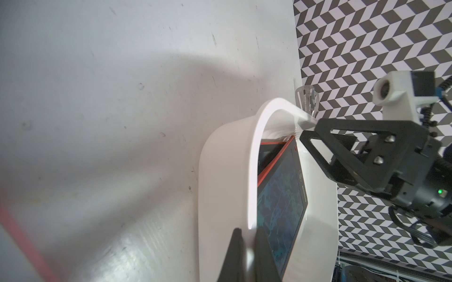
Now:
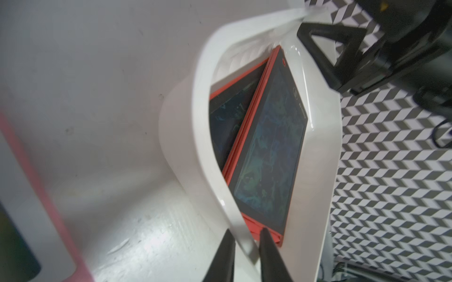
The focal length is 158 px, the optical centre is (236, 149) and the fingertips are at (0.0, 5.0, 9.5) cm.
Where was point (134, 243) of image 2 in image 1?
[117, 251]
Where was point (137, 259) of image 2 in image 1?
[122, 268]
